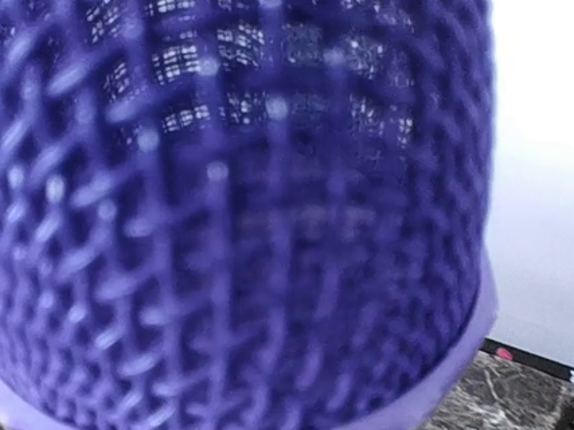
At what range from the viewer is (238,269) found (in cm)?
4.2

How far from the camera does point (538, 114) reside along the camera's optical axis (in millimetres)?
356

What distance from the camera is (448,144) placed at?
4.9 centimetres

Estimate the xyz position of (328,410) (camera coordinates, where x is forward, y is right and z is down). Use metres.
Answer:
(0.048, 0.005, 0.022)

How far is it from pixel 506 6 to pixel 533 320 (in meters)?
0.33

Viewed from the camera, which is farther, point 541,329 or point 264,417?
point 541,329

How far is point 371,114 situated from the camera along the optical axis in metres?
0.04

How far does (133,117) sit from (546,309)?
517 mm

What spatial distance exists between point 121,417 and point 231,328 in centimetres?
1.6

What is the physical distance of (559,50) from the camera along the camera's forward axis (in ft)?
1.03

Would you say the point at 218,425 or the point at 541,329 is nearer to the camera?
the point at 218,425

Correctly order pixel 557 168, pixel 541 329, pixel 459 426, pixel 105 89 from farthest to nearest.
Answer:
pixel 541 329 → pixel 459 426 → pixel 557 168 → pixel 105 89

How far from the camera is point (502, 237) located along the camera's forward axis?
1.451ft

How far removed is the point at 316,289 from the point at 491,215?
0.45 metres

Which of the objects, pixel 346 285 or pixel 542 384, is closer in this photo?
pixel 346 285

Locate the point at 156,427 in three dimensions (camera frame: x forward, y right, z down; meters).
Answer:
(0.044, -0.014, 0.023)

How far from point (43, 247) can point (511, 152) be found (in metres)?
0.42

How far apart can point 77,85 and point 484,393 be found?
1.680 ft

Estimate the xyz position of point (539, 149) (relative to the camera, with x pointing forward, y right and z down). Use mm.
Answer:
(371, 227, -61)

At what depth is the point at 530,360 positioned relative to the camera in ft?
1.57

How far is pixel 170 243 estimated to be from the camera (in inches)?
1.60

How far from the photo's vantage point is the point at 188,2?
0.04 m

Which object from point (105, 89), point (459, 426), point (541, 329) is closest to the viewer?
point (105, 89)
